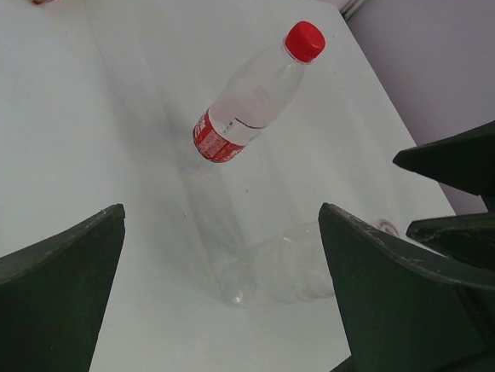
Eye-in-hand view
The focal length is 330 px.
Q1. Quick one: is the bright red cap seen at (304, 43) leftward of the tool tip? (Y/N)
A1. N

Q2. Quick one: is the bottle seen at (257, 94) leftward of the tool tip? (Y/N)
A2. N

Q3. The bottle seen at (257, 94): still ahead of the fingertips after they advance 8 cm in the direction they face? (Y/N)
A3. Y

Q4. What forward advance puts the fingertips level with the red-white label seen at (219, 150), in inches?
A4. 7.4 in

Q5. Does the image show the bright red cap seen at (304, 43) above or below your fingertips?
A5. above

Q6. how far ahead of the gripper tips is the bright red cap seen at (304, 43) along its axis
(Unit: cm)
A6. 17.6 cm

